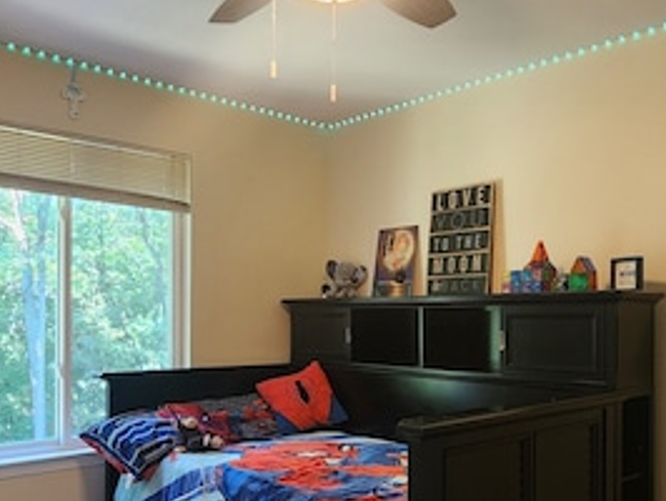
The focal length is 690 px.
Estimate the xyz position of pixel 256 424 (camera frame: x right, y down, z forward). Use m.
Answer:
(-0.37, 0.89, 3.45)

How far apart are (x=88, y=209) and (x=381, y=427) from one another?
186cm

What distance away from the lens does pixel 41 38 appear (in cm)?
328

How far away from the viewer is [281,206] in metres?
4.27

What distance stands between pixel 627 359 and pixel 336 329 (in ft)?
5.66

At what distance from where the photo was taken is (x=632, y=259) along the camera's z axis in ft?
9.32

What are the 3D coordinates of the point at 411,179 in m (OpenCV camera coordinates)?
(0.46, -0.38, 3.91)

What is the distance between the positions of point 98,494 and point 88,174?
5.20 feet

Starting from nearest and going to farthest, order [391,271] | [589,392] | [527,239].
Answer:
[589,392], [527,239], [391,271]

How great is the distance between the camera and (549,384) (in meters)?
2.72

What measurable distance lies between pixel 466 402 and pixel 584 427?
2.89 ft

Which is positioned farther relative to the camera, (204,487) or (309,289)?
(309,289)

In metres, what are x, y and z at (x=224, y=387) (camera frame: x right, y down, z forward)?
(-0.59, 0.78, 3.83)

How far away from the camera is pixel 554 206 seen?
10.5ft

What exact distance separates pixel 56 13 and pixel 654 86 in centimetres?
247

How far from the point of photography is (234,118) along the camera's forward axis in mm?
4100

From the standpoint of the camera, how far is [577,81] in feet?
10.4

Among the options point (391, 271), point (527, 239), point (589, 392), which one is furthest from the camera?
point (391, 271)

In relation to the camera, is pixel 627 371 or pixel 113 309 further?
pixel 113 309

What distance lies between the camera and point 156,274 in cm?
381

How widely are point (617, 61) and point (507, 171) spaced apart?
69 cm

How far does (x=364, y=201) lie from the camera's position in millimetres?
4194

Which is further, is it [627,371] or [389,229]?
[389,229]
